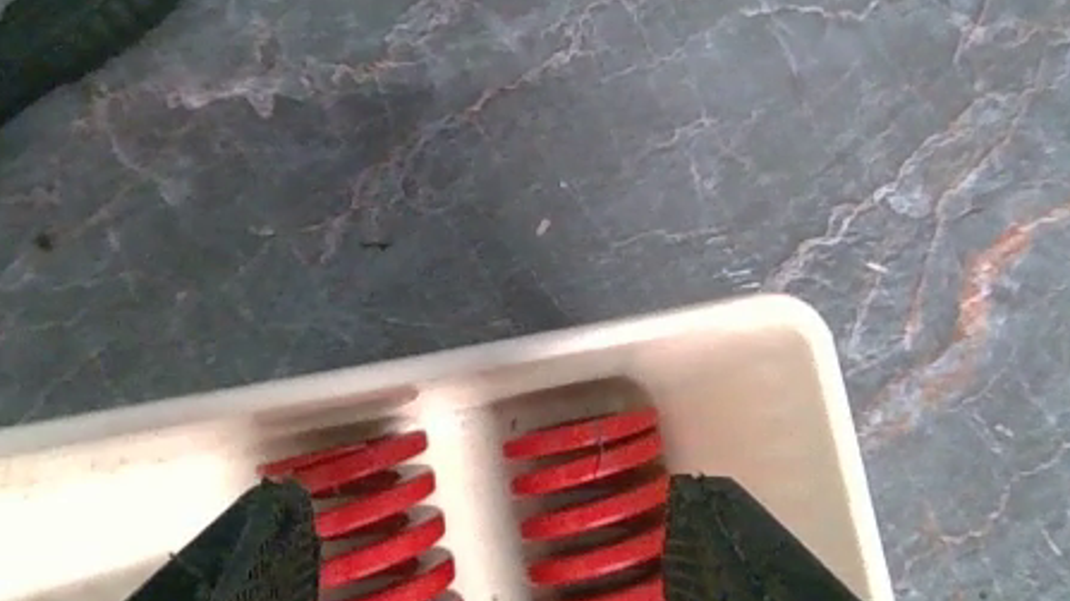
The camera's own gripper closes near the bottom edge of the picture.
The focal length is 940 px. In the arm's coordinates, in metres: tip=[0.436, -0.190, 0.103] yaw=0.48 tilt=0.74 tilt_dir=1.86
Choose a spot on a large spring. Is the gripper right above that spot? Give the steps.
Large spring: at (597, 475)
Going straight down, the gripper lands at: (447, 550)
Offset right in the picture: about 0.024 m
Offset up in the picture: about 0.012 m
Picture right, in the arm's axes = (cos(yaw), sin(yaw)) = (cos(0.48), sin(0.48)) = (0.887, 0.462)
Picture up, in the arm's axes = (-sin(yaw), cos(yaw)) = (-0.462, 0.887)
Move = offset right * picture right + offset up * picture up = 0.024 * (0.887, 0.462) + 0.012 * (-0.462, 0.887) = (0.016, 0.022) m
New position = tip + move = (0.436, -0.190) + (0.016, 0.022) = (0.452, -0.168) m
Length of the move = sqrt(0.016^2 + 0.022^2) = 0.027 m
Lined up (within 0.02 m)? 0.027 >= 0.02, so no
